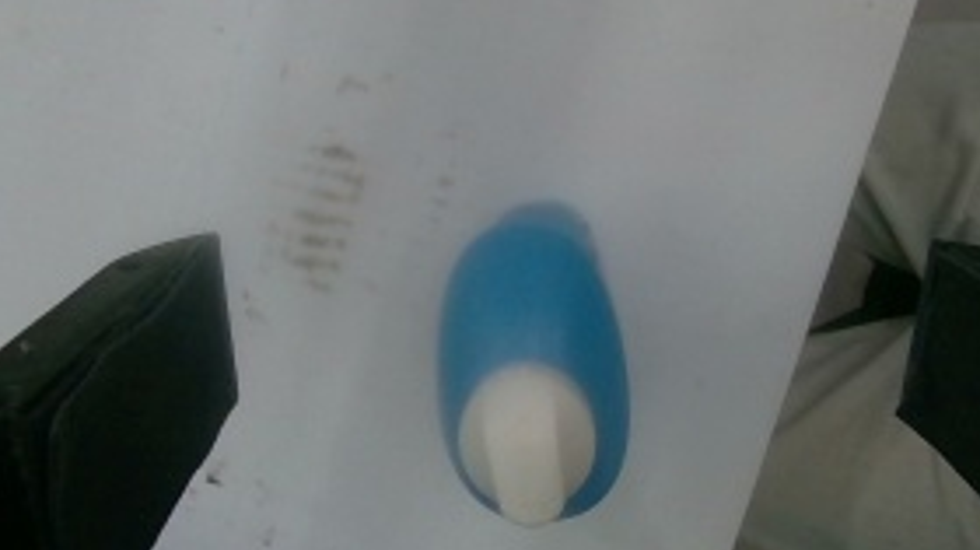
- Planning a pinch grasp: is the white cap narrower than the 7.3 centimeters finger gap? Return JSON.
- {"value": true}
- Find the distance between the white cap and the camera. Answer in centimetres. No need to be exact. Return JSON.
- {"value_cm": 17}
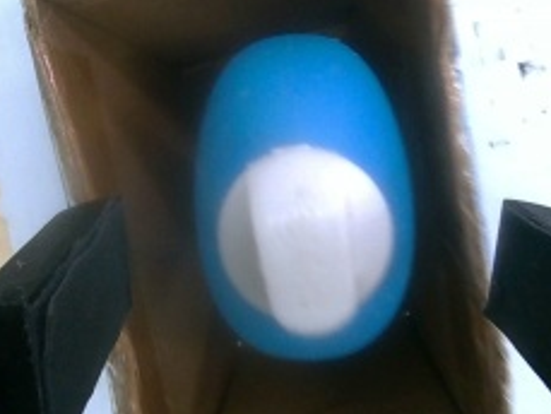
- Find the distance between the white cap and the camera. Answer in centimetres. No need to be exact. Return JSON.
- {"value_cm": 10}
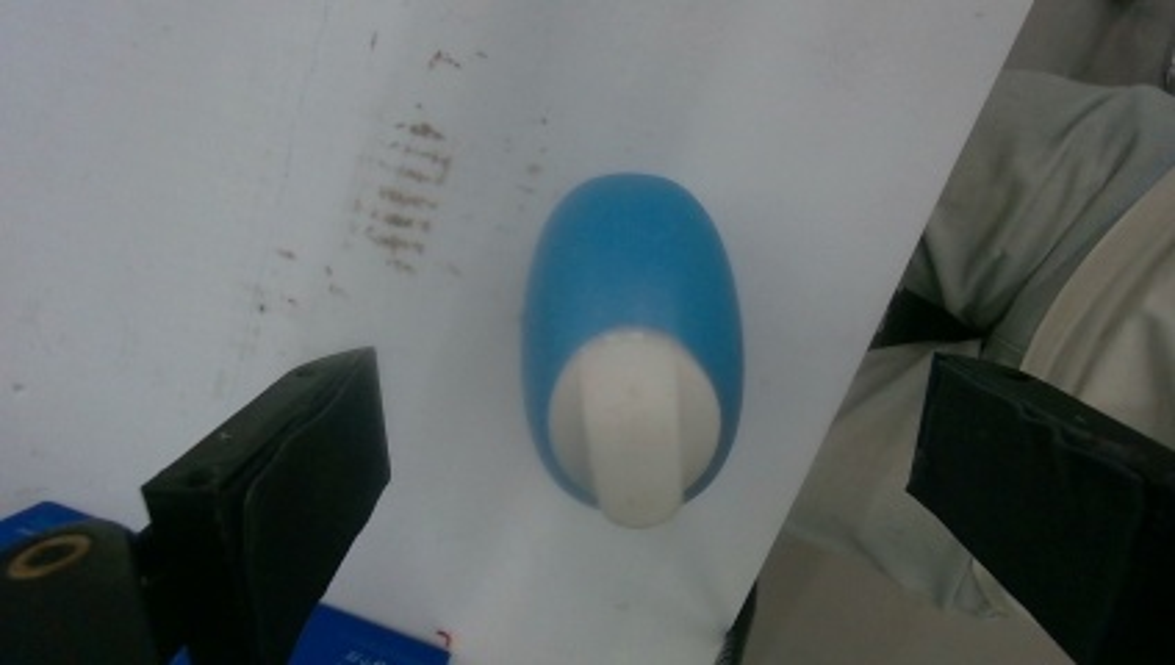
- Find the distance between the white cap and the camera. Answer in centimetres. No need to be exact. Return JSON.
- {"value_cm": 11}
